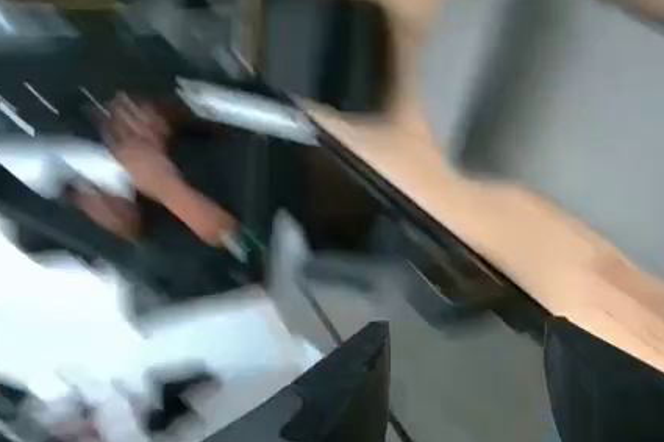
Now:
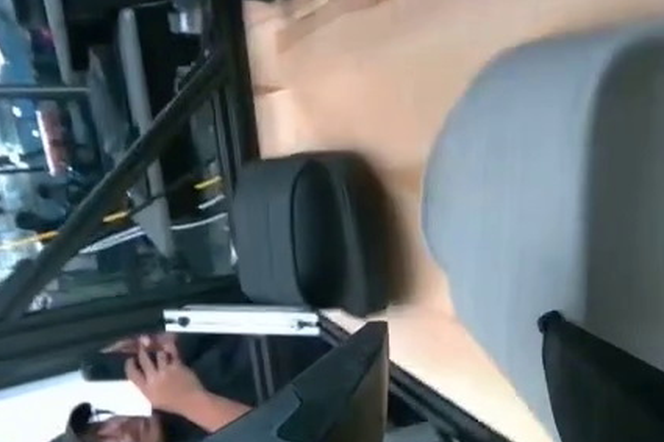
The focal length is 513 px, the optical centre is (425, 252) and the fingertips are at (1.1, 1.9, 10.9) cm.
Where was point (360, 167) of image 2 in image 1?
[374, 11]
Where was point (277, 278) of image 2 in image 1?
[293, 76]
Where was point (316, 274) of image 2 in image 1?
[325, 78]
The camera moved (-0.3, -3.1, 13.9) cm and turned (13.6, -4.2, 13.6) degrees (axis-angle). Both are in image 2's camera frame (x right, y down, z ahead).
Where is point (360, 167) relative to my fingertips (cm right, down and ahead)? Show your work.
Same point in image 1: (374, 11)
Lens distortion: small
Without the rotation = (374, 11) rotated by (-13.6, 4.2, -13.6) degrees = (377, 160)
Disparity in x = 377 - 360 = 17 px
Pixels from centre = 377 - 425 = -48 px
Depth = (focal length × move right - pixels from centre × move ahead) / disparity = (513 × (-0.3) - (-48) × 13.9) / 17 = (-153.9 - (-667.2)) / 17 = 513.3 / 17 = 30.2 cm
Right of the camera = (x - centre x) × depth / focal length = (360 - 425) × 30.2 / 513 = -3.8 cm
Down from the camera = (y - centre y) × depth / focal length = (167 - 252) × 30.2 / 513 = -5.0 cm
From the fingertips = (right, down, depth) - fingertips = (-3.8, -5.0, 30.2) - (1.1, 1.9, 10.9) = (-4.9, -6.9, 19.3) cm
Between the fingers? no
